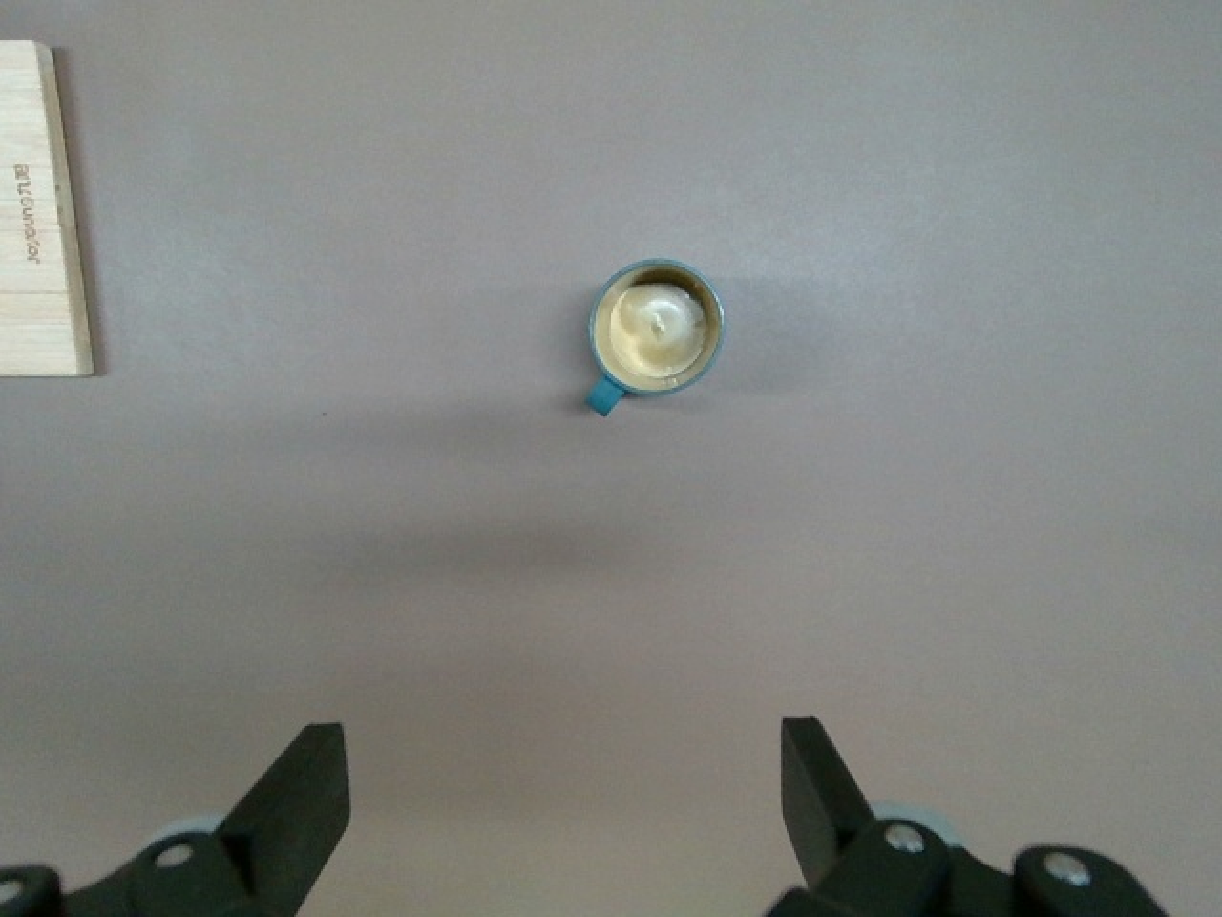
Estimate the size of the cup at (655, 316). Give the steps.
Physical size ≈ 9.5 cm
Edge pixels: (654, 393), (657, 258)
Size in pixels = √((657 - 654)² + (393 - 258)²) = 135 px
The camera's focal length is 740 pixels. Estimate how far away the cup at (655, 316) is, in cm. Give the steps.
Depth = focal length · physical size / size in pixels = 740 · 9.5 / 135 = 52.1 cm
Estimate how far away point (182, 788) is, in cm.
64.2
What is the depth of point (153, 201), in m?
0.556
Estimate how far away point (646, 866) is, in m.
0.623
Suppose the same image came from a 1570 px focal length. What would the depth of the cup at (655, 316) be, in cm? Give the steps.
Depth = focal length · physical size / size in pixels = 1570 · 9.5 / 135 = 110.5 cm
